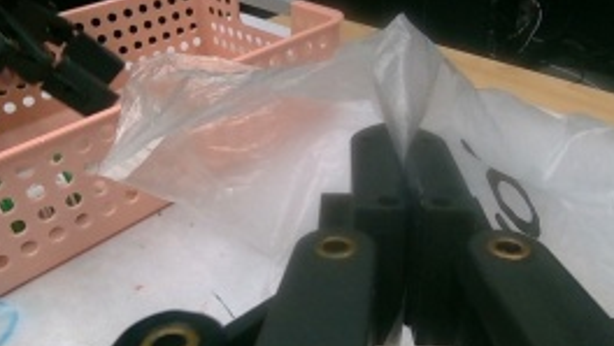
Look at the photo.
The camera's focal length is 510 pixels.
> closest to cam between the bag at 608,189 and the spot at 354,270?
spot at 354,270
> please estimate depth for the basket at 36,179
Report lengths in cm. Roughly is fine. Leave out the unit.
27
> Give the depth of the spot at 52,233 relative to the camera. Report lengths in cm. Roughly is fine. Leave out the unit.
30
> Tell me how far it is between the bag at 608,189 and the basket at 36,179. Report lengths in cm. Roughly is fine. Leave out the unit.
32
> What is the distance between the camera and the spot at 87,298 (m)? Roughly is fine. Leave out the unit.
0.29
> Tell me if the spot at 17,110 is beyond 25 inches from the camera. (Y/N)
N
